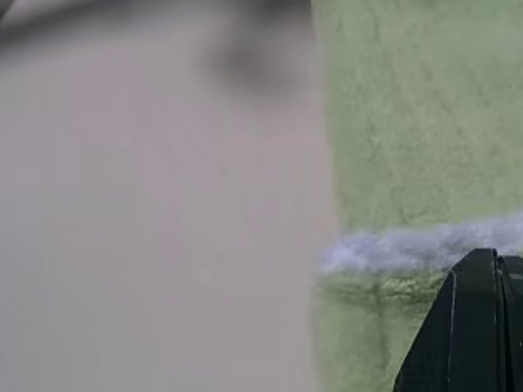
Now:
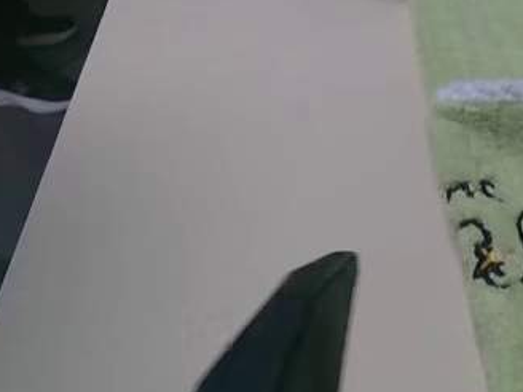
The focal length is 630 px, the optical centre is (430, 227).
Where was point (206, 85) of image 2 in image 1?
[31, 216]
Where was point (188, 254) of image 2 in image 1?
out of view
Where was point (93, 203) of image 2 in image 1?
out of view
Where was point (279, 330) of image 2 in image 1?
on the gripper
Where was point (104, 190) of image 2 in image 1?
out of view
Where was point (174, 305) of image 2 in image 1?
out of view
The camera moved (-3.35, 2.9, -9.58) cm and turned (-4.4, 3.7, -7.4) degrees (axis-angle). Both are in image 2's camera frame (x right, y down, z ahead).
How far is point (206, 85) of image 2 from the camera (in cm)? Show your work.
Match in image 1: (31, 216)
Lens distortion: too large to triangulate
Depth ≈ 27.8 cm
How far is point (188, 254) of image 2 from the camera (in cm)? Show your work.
Match in image 1: out of view, so can't triangulate
Depth ≈ 21.1 cm
